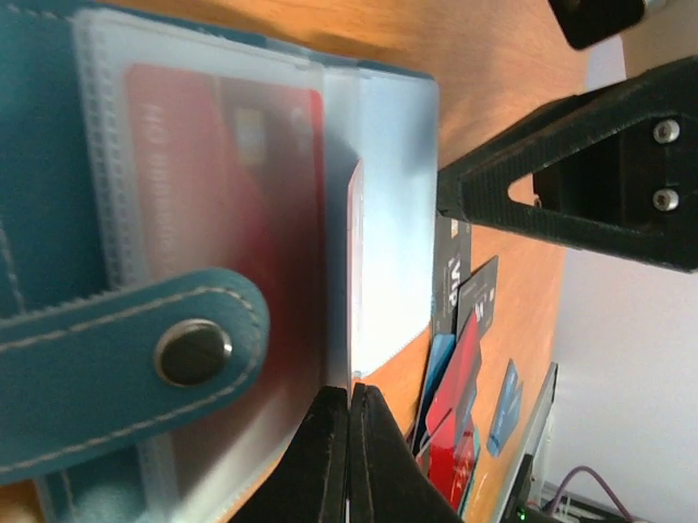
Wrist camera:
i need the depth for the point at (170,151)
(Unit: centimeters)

6.8 centimeters.

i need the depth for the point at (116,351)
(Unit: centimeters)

5.8 centimeters.

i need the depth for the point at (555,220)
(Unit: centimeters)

13.9 centimeters.

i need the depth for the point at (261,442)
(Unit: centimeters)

11.0 centimeters.

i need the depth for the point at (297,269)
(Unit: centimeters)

10.8 centimeters.

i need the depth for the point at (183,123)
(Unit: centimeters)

6.9 centimeters.

